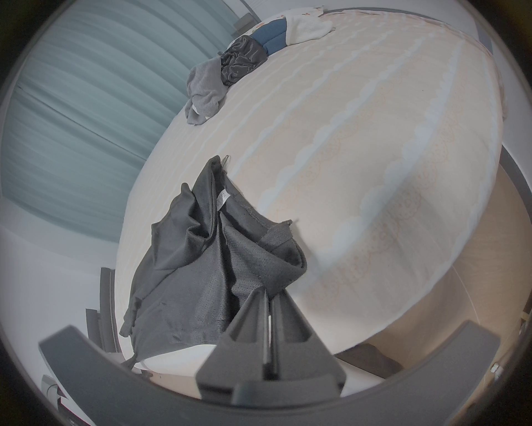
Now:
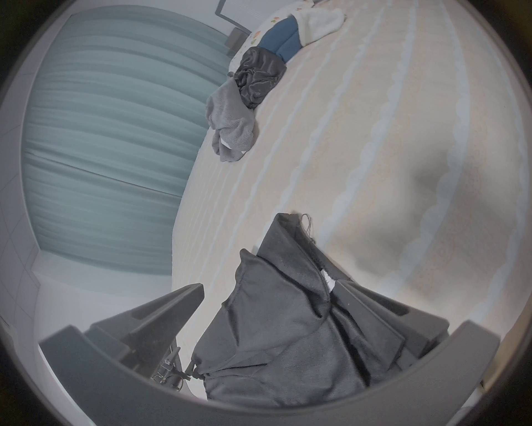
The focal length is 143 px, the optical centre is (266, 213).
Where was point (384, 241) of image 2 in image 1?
[269, 168]
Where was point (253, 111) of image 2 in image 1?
[227, 88]
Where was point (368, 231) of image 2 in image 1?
[261, 163]
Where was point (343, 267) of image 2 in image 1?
[240, 188]
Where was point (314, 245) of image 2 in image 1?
[226, 175]
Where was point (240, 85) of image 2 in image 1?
[224, 64]
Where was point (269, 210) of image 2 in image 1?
[208, 157]
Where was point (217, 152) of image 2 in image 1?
[186, 116]
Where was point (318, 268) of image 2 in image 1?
[223, 188]
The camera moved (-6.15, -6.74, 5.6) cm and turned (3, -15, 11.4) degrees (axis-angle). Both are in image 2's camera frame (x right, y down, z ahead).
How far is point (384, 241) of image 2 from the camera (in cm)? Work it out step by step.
Match in image 1: (269, 168)
Lens distortion: too large to triangulate
Depth by eye ~ 9.4 cm
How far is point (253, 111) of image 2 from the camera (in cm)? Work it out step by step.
Match in image 1: (227, 88)
Lens distortion: too large to triangulate
Depth by eye ~ 35.2 cm
